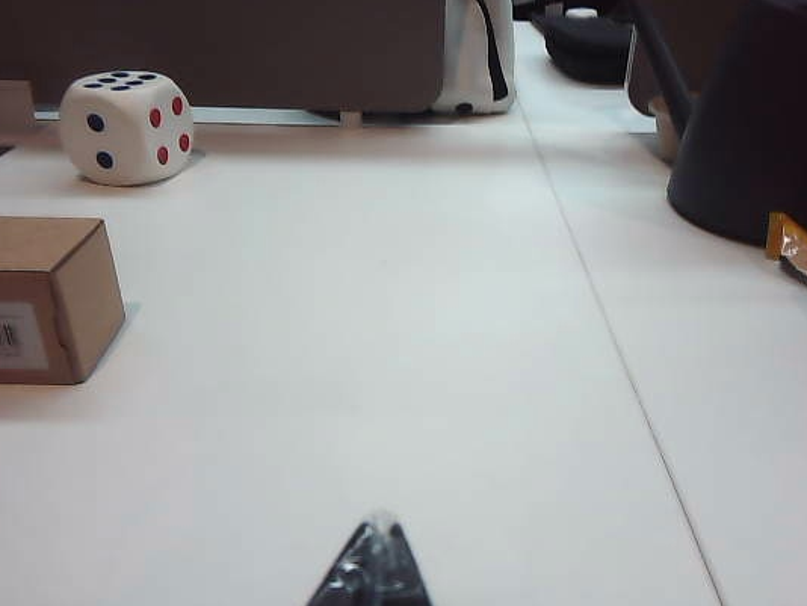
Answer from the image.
**Tell me how much farther the gripper must advance to line up with the box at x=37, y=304.
Options: 0.100 m | 0.211 m**
0.211 m

**My fingers vs the box: how far apart, left to right?
Options: 0.195 m left | 0.195 m right**
0.195 m left

